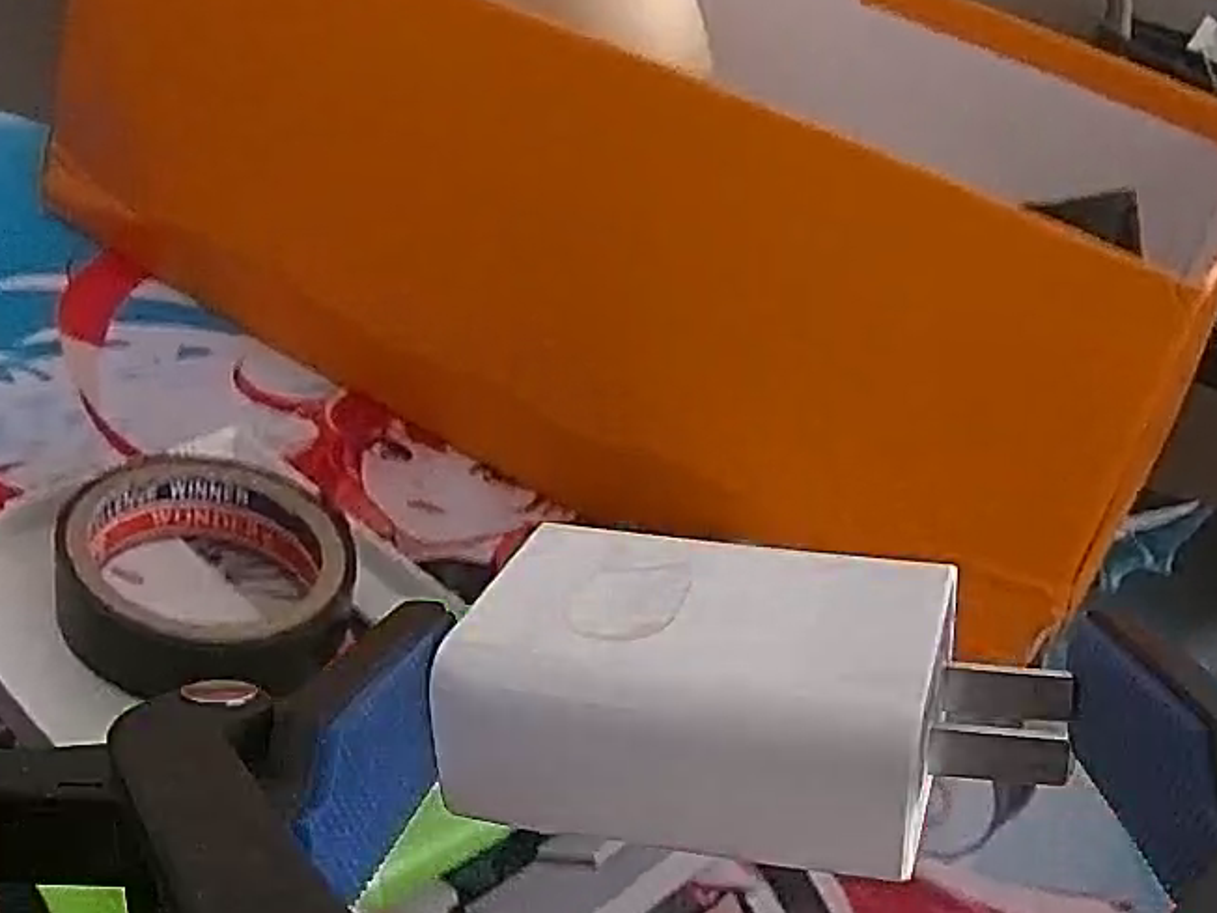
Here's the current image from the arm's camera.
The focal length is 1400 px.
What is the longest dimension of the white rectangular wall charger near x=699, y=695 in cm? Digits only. 6.0
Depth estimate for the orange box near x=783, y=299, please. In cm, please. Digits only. 26.2
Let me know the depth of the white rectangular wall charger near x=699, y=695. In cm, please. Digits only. 12.1
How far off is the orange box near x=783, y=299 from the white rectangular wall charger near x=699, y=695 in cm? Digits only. 14.6
